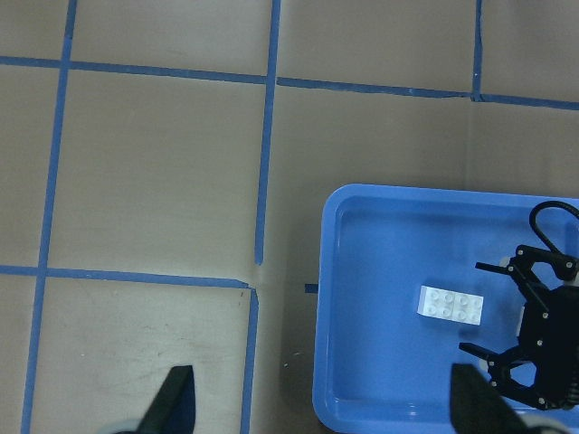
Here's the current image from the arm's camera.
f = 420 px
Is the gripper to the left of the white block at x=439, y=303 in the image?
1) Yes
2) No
1)
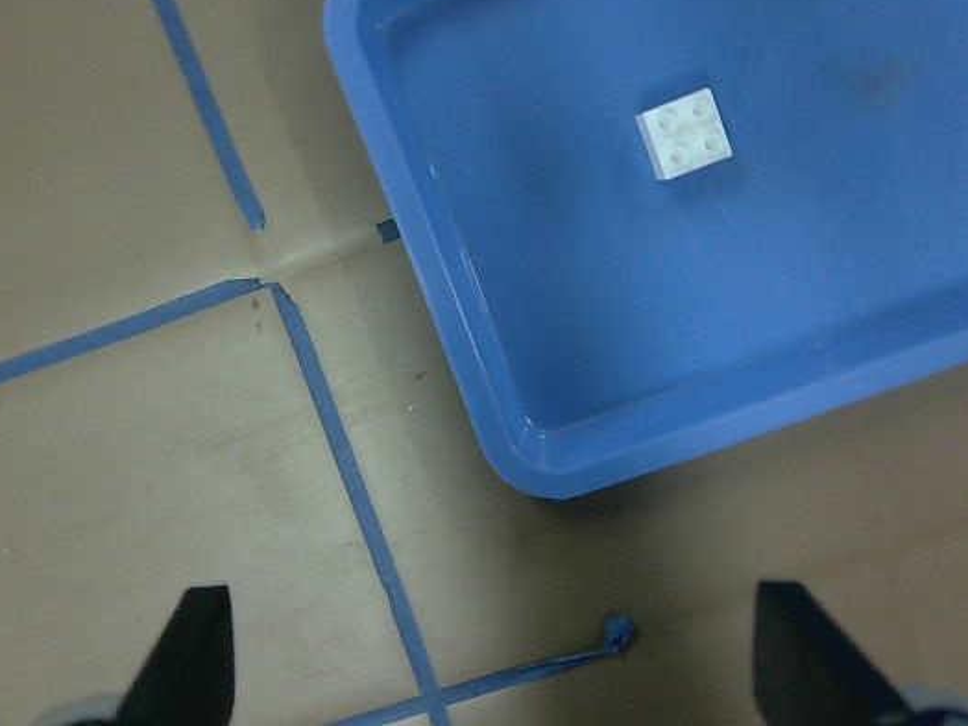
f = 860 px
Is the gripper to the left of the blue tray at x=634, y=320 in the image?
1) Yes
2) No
1)
